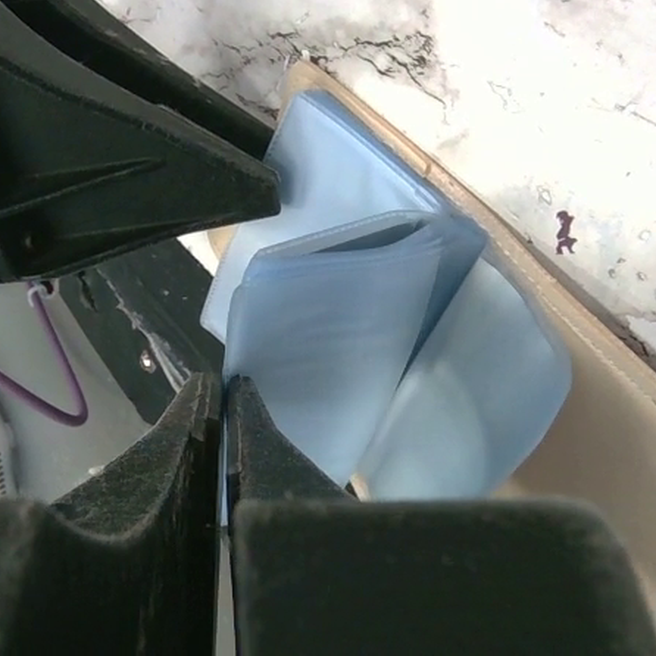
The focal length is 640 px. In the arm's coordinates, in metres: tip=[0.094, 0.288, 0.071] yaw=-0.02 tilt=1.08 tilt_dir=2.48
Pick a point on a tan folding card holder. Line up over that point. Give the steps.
Tan folding card holder: pixel (633, 456)
Spot straight below the gripper: (407, 335)
Offset right in the image ≈ 0.066 m
Offset up in the image ≈ -0.004 m
Image right, in the arm's axes = (cos(yaw), sin(yaw)) = (cos(-0.02), sin(-0.02)) = (1.000, -0.020)
Image up, in the arm's axes = (-sin(yaw), cos(yaw)) = (0.020, 1.000)
Move = offset right * image right + offset up * image up = 0.066 * (1.000, -0.020) + (-0.004) * (0.020, 1.000) = (0.066, -0.005) m
Target = tip + move = (0.094, 0.288) + (0.066, -0.005) = (0.160, 0.283) m
Length of the move = sqrt(0.066^2 + (-0.005)^2) = 0.066 m
Lined up before moving (within 0.02 m)? 0.066 >= 0.02, so no
